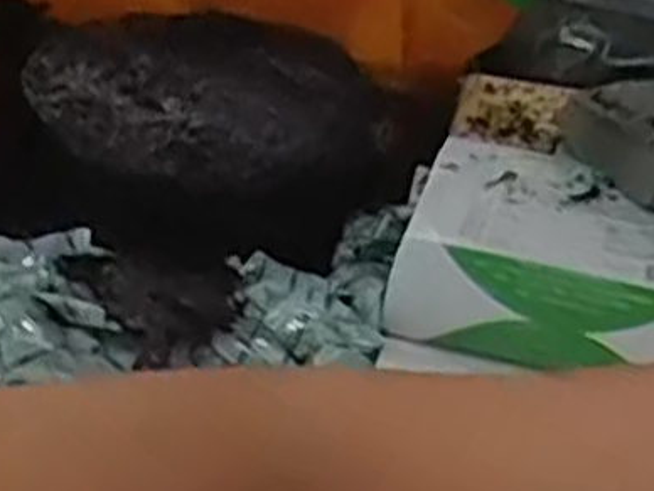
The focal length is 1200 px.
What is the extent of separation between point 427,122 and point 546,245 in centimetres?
18.3

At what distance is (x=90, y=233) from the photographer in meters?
0.65

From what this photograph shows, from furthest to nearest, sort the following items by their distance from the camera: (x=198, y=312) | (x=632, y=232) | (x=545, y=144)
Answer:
(x=545, y=144)
(x=632, y=232)
(x=198, y=312)

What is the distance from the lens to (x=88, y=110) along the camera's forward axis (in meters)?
0.68

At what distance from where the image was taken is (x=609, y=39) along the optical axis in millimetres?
885

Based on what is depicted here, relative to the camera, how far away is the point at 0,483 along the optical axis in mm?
250

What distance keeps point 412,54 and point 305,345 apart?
0.33 meters

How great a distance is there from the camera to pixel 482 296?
24.70 inches

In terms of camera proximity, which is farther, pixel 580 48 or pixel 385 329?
pixel 580 48

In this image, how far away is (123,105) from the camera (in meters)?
0.69

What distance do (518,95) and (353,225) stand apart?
0.18 meters

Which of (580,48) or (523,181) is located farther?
(580,48)

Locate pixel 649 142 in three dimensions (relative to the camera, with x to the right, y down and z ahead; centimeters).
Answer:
(18.0, -5.7, 68.3)

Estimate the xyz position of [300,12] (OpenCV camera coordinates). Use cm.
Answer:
(-1.9, -16.7, 86.6)

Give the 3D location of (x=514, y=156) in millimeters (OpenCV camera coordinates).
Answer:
(112, -53, 727)

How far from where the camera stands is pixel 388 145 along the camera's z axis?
2.549 feet

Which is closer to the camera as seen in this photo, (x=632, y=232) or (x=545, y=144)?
(x=632, y=232)

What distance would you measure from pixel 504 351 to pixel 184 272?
0.17m

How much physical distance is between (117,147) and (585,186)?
0.27 metres

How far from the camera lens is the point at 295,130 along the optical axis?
0.69m

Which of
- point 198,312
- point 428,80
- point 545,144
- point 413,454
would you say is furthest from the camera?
point 428,80

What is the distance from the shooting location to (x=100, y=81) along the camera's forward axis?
705mm
